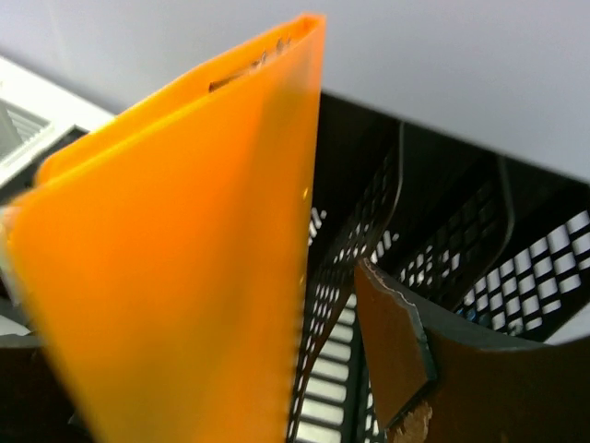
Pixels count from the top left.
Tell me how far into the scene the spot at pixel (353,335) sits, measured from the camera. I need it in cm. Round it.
45 centimetres
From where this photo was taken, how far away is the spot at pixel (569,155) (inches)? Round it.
13 inches
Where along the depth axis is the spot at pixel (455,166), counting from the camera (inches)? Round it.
12 inches
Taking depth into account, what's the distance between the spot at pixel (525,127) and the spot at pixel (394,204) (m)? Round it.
0.21 metres
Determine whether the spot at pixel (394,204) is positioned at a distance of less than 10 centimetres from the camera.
no
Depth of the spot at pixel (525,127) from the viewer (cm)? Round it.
34 centimetres
